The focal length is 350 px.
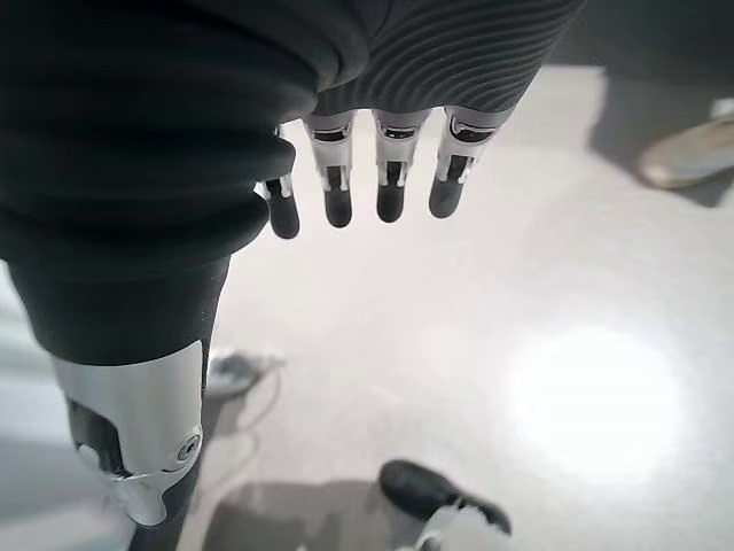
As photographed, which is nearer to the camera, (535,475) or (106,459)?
(106,459)

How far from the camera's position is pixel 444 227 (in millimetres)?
629

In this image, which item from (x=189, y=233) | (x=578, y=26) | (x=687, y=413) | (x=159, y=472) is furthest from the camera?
(x=578, y=26)

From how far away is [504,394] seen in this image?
21.42 inches

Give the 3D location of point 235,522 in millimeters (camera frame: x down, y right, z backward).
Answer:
(400, -210, -581)

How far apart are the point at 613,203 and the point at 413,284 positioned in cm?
34.9

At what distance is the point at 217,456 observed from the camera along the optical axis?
61.2cm

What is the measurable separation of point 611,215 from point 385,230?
370 mm

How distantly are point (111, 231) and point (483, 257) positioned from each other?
0.604m

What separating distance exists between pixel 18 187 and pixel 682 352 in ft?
2.288

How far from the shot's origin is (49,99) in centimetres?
3.7

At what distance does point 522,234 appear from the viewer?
1.959 ft

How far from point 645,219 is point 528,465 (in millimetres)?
424

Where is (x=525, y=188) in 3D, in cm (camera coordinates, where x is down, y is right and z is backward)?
(-15.6, 28.2, -61.5)

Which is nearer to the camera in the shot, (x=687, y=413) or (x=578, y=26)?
(x=687, y=413)

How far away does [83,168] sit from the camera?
40mm

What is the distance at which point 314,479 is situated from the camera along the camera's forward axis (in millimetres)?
572

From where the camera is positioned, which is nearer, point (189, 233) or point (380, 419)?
point (189, 233)

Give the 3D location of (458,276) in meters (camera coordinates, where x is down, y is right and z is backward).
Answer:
(-0.004, 0.162, -0.603)

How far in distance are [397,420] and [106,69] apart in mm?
592

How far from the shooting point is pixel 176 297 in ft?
0.185

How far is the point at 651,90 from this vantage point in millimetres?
611

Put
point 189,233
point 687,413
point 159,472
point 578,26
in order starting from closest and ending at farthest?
point 189,233 < point 159,472 < point 687,413 < point 578,26
